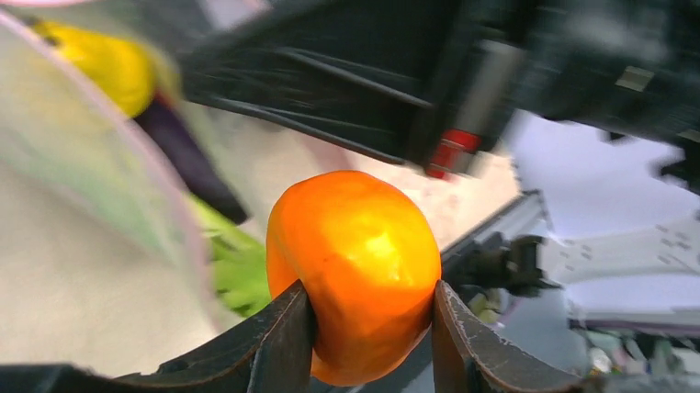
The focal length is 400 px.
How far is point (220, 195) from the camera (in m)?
0.344
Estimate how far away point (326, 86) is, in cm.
13.0
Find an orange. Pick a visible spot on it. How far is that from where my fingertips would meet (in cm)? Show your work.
Where the fingertips would meet: pixel (374, 287), depth: about 14.8 cm
Orange: pixel (354, 271), depth: about 11.7 cm
Ahead = object depth - fingertip depth = 11.7 - 14.8 = -3.1 cm
Right of the fingertips: about -0.5 cm
Down from the fingertips: about -1.0 cm
Total distance = sqrt(ahead^2 + right^2 + down^2) = sqrt((-3.1)^2 + (-0.5)^2 + (-1.0)^2) = 3.3 cm
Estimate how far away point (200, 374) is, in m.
0.065
